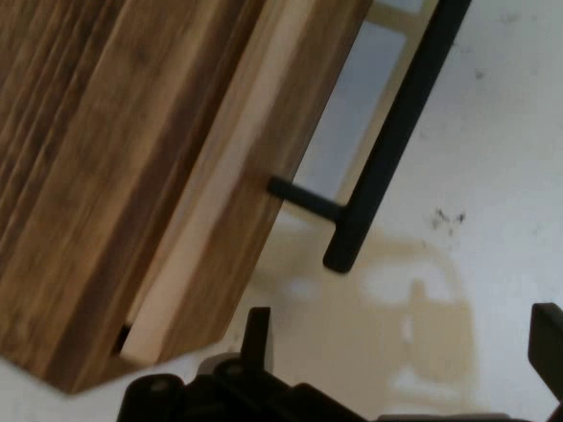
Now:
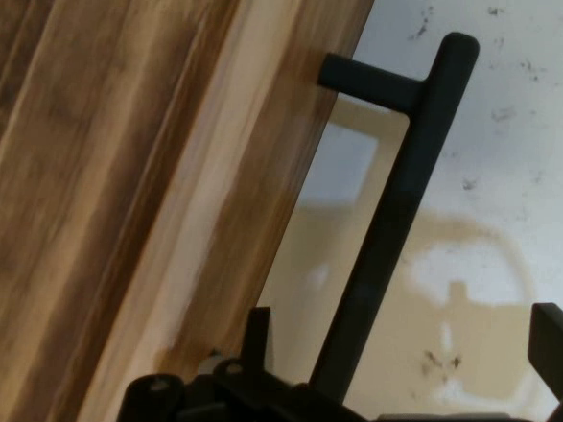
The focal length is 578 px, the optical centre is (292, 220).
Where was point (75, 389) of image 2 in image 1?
[188, 158]
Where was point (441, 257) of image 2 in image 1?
[454, 134]
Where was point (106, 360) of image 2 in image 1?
[210, 141]
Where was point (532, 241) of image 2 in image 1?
[529, 121]
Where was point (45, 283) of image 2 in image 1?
[171, 74]
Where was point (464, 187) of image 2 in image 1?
[476, 77]
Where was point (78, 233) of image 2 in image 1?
[197, 38]
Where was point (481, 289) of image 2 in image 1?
[485, 160]
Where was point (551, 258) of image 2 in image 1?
[543, 135]
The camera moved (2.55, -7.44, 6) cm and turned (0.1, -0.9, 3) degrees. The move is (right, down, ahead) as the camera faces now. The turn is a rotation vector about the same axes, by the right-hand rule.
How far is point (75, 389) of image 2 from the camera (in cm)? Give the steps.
Match in image 1: (188, 158)
Lens distortion: small
Without the rotation = (188, 158) rotated by (-0.1, 0.9, -3) degrees = (194, 164)
Parallax in y = 164 - 389 = -225 px
Pixels from centre = 164 - 220 = -56 px
Depth = (focal length * move down - pixels from centre * move ahead) / parallax = (578 * (-7.44) - (-56) * 6) / (-225) = (-4300.32 - (-336)) / (-225) = -3964.32 / (-225) = 17.6 cm
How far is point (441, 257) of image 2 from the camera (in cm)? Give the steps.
Match in image 1: (454, 134)
Lens distortion: small
Without the rotation = (454, 134) rotated by (-0.1, 0.9, -3) degrees = (459, 126)
Parallax in y = 126 - 257 = -131 px
Pixels from centre = 126 - 220 = -94 px
Depth = (focal length * move down - pixels from centre * move ahead) / parallax = (578 * (-7.44) - (-94) * 6) / (-131) = (-4300.32 - (-564)) / (-131) = -3736.32 / (-131) = 28.5 cm
